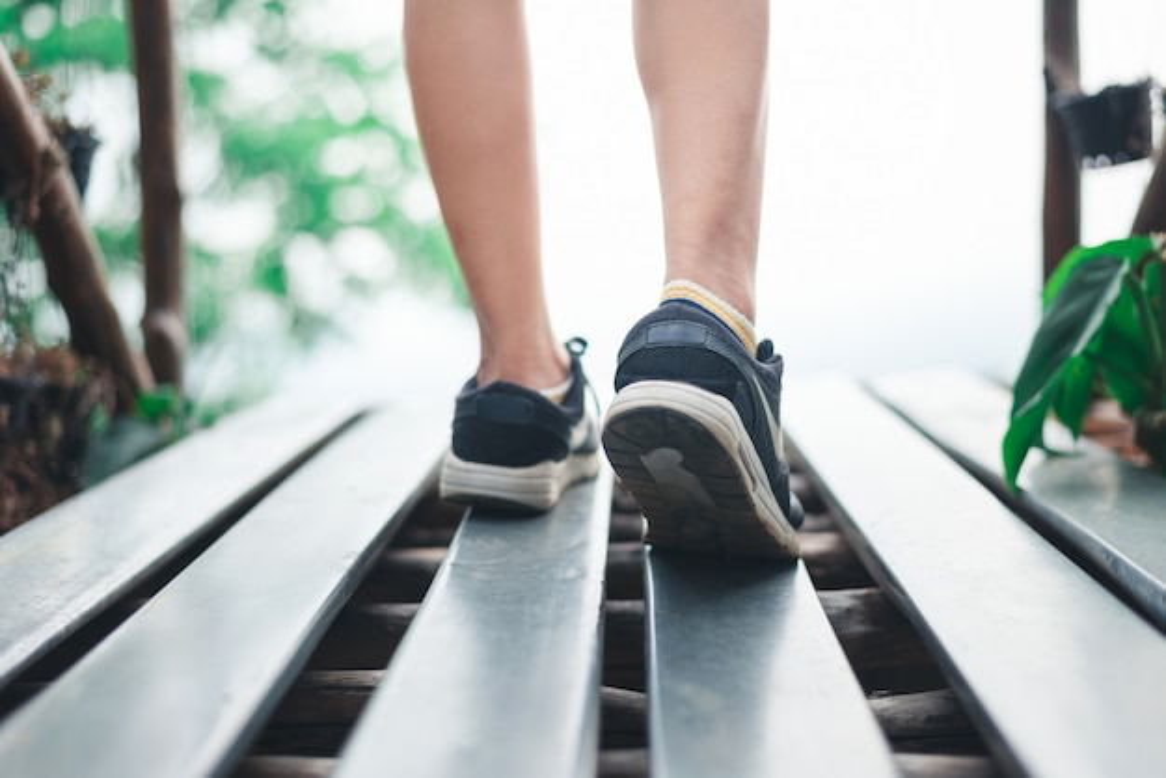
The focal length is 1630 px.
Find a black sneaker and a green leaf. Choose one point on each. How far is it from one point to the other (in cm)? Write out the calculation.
Black sneaker: pixel (703, 436), depth ≈ 83.1 cm
Green leaf: pixel (1060, 350), depth ≈ 107.1 cm
Difference in the image plane ≈ 25.7 cm
Depth difference = 107.1 − 83.1 = 24.0 cm
Distance = √(difference in the image plane² + depth difference²) = √(25.7² + 24.0²) = 35.2 cm
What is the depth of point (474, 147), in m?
1.002
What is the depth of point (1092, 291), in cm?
109.5
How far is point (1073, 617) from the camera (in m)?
0.838
